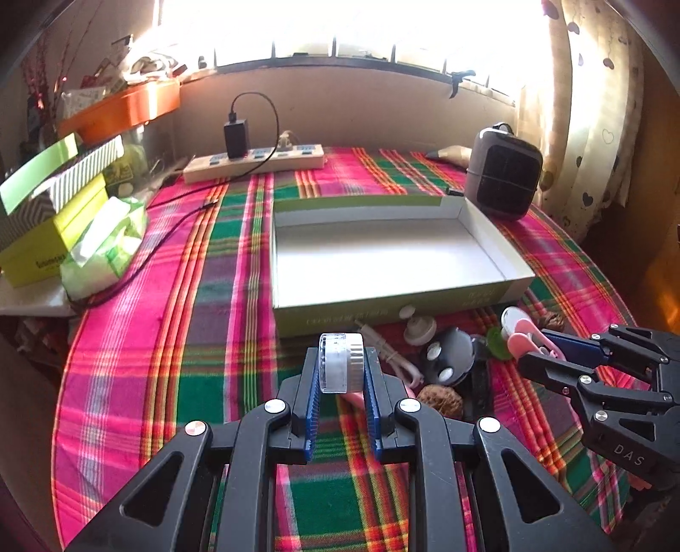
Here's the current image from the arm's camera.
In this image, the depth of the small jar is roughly 10 centimetres.
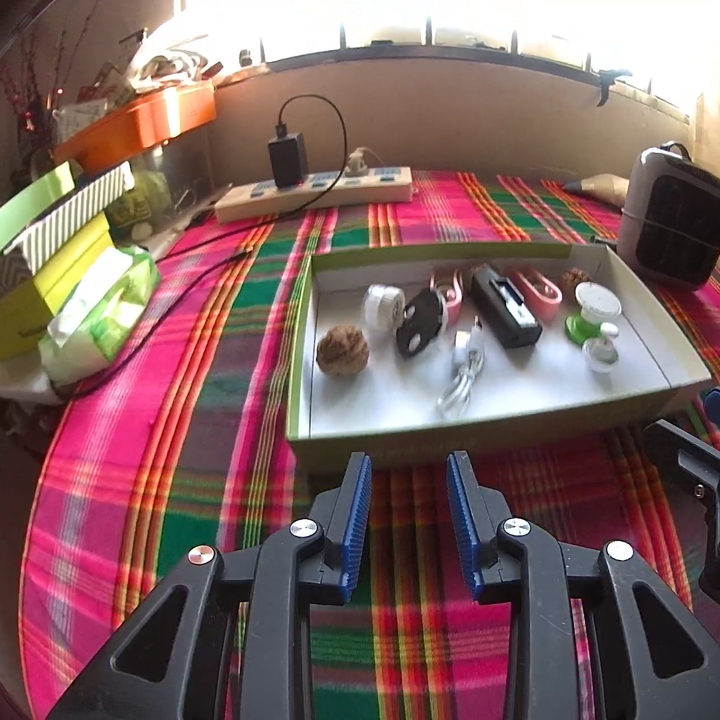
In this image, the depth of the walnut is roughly 17 centimetres.
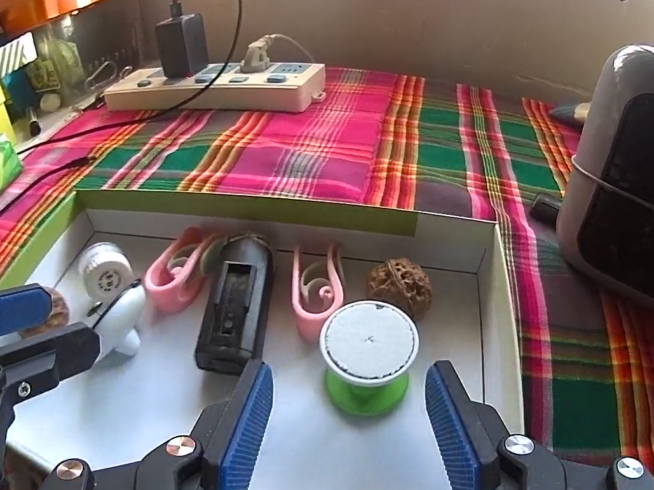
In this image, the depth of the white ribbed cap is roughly 17 centimetres.
